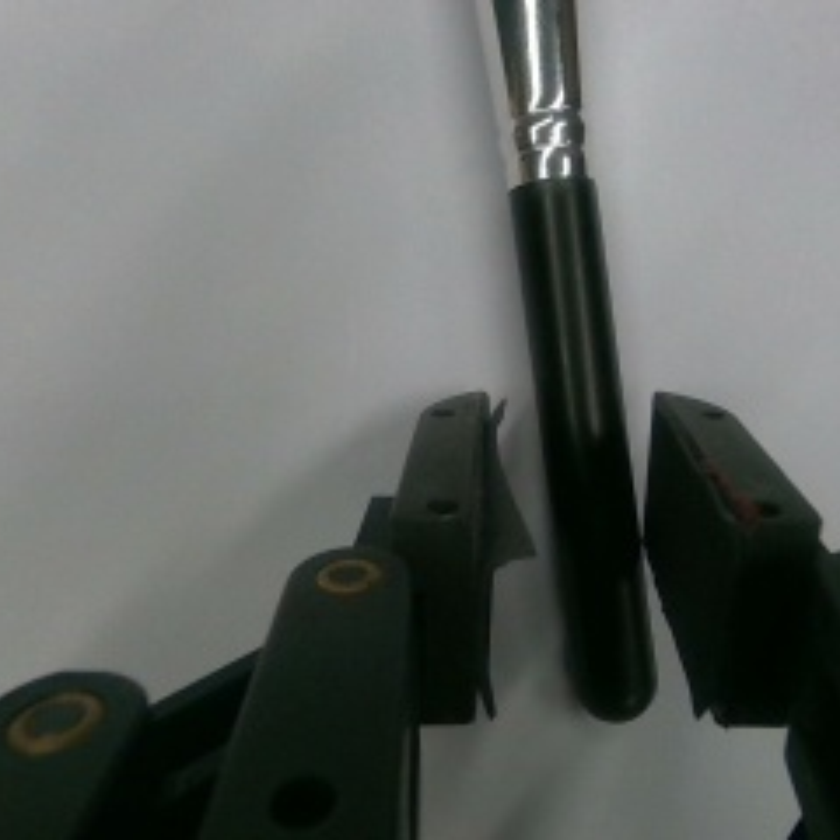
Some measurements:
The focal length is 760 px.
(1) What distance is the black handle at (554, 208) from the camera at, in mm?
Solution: ~89 millimetres
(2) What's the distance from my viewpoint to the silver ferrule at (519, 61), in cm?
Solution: ~9.0 centimetres
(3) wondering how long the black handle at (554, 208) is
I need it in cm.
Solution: ~6.6 centimetres
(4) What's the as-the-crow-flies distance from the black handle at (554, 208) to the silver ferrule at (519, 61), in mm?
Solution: ~18 millimetres
